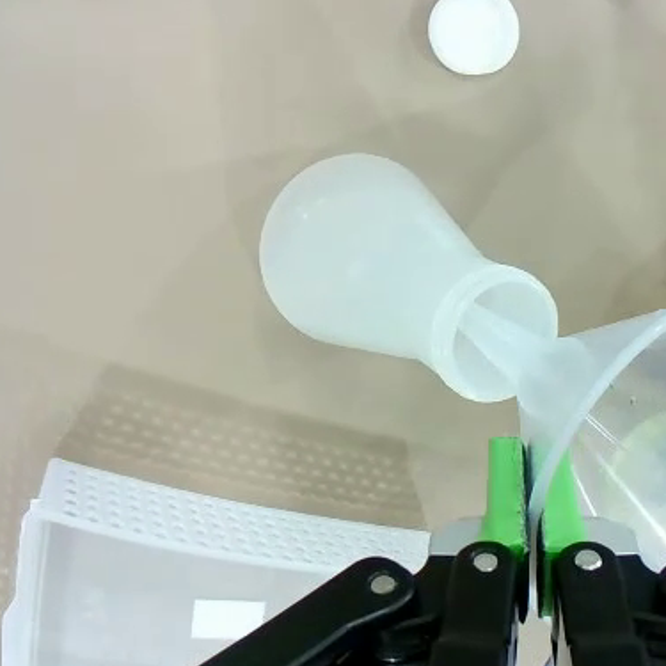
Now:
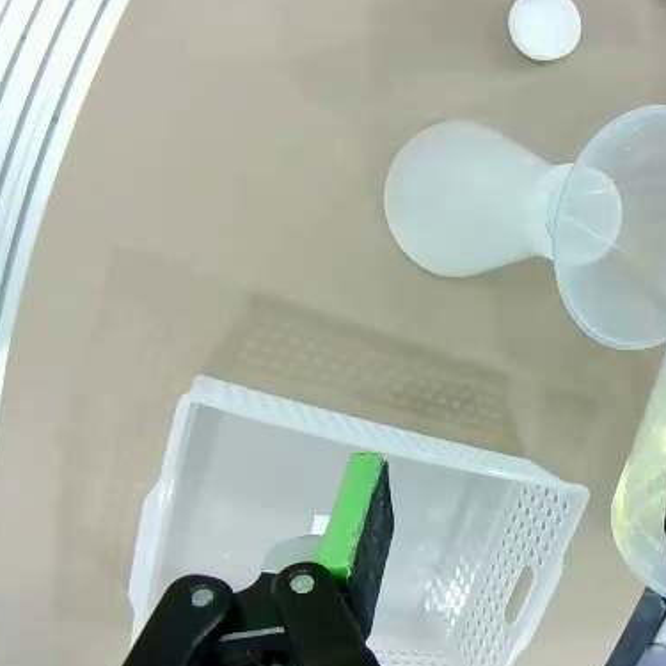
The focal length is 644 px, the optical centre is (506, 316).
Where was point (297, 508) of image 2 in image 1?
[179, 598]
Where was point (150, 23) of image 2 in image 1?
out of view
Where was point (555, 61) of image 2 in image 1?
[484, 75]
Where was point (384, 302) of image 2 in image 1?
[262, 372]
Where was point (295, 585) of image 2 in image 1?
on the gripper
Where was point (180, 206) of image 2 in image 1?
[16, 262]
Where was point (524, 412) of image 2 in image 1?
[428, 484]
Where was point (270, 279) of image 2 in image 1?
[126, 348]
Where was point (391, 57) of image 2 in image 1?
[276, 69]
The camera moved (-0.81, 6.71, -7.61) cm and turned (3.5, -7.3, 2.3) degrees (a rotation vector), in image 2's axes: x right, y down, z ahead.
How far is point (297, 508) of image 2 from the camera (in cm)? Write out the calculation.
Match in image 1: (179, 598)
Lens distortion: too large to triangulate
Depth: about 43.3 cm
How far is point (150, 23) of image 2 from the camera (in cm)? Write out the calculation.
Match in image 1: out of view, so can't triangulate
Depth: about 32.7 cm
